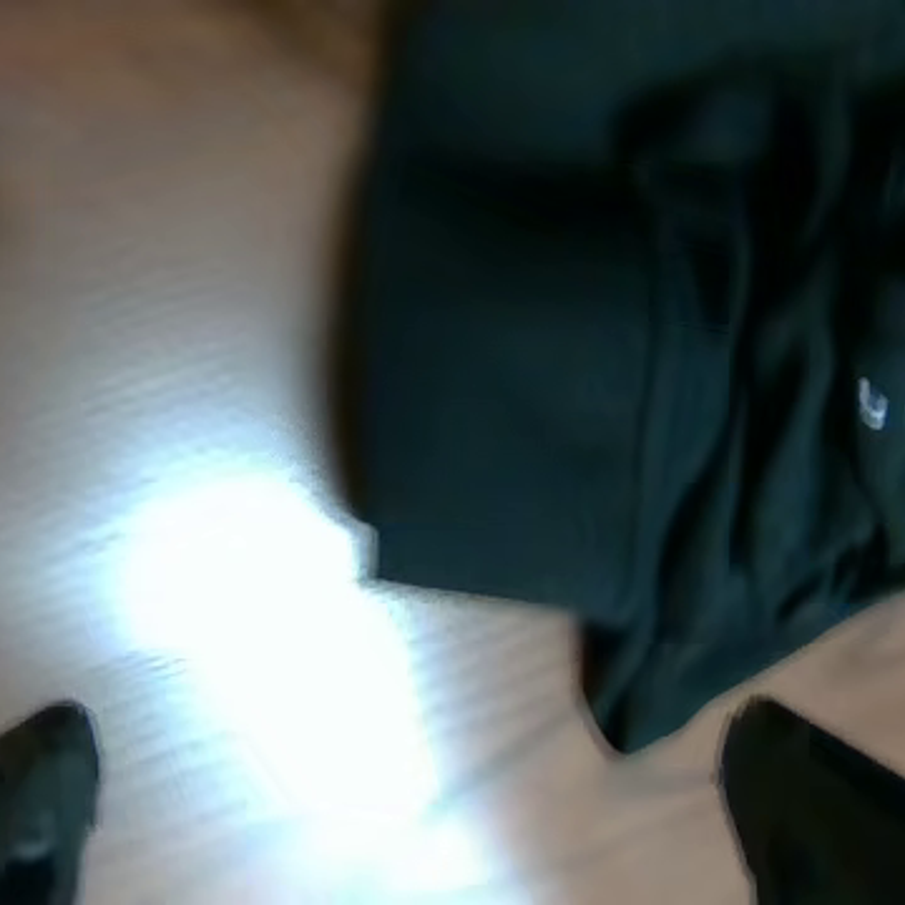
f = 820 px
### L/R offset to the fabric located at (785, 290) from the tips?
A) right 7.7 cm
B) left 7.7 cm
A)

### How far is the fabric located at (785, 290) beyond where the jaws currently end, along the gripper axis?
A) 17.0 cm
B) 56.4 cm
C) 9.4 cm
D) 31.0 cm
C)

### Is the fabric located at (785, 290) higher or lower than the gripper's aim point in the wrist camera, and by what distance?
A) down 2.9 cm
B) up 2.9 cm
B)

